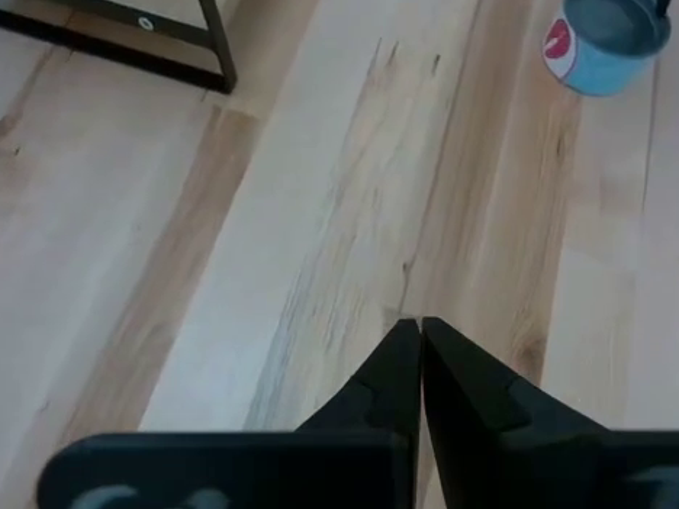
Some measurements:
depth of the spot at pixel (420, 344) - 89 mm
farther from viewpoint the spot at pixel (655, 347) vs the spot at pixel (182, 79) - the spot at pixel (182, 79)
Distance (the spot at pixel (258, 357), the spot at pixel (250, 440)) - 195 mm
